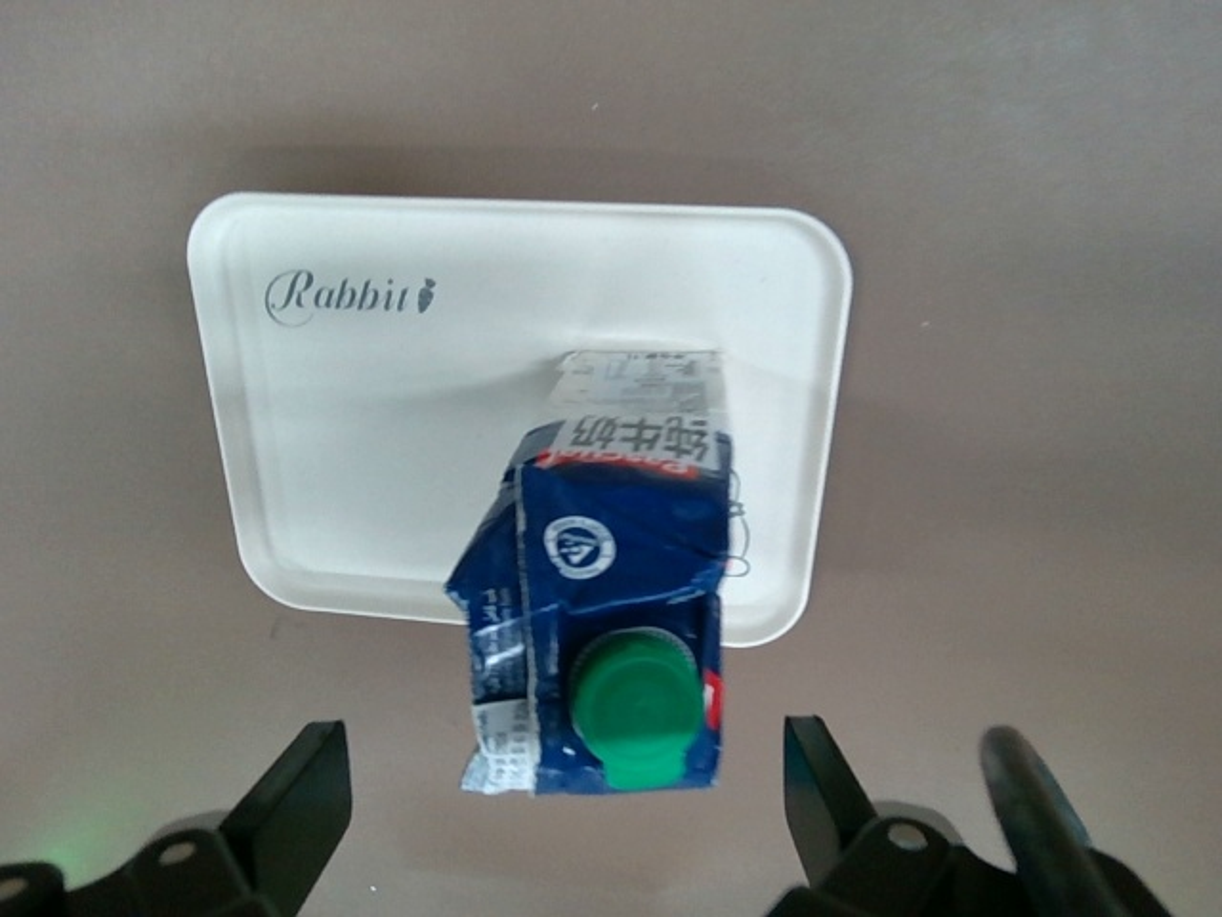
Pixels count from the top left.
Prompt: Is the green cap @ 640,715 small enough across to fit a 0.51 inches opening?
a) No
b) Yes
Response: a) No

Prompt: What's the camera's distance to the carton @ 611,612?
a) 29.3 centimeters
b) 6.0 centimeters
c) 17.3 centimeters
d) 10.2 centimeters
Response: c) 17.3 centimeters

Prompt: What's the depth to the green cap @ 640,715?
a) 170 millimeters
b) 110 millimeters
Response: a) 170 millimeters

